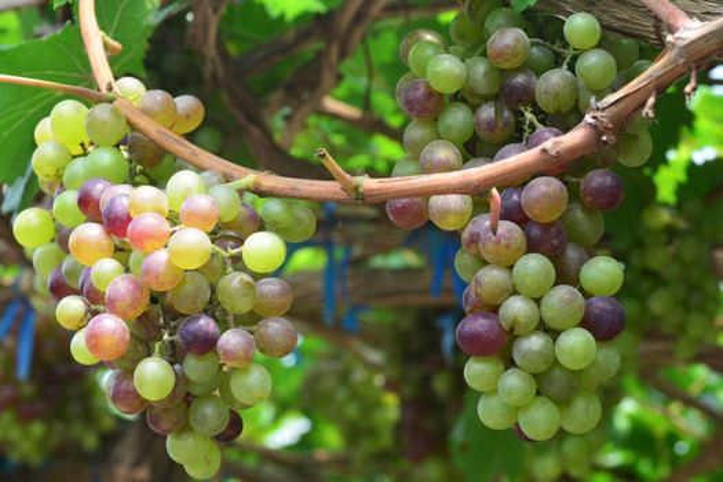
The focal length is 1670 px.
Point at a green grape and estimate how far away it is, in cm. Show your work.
Position in the image: (69, 123)
Edge pixels: (65, 101), (75, 148)
Apparent size = sqrt((75 - 65)^2 + (148 - 101)^2) = 48 px
Actual size: about 2.0 cm
Depth = focal length * actual size / apparent size = 1670 * 2.0 / 48 = 69.6 cm
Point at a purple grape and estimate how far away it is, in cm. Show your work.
Position in the image: (481, 335)
Edge pixels: (457, 332), (506, 336)
Apparent size = sqrt((506 - 457)^2 + (336 - 332)^2) = 49 px
Actual size: about 1.8 cm
Depth = focal length * actual size / apparent size = 1670 * 1.8 / 49 = 61.3 cm
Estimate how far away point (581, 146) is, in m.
0.616
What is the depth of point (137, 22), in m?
0.790
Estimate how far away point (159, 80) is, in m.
0.961
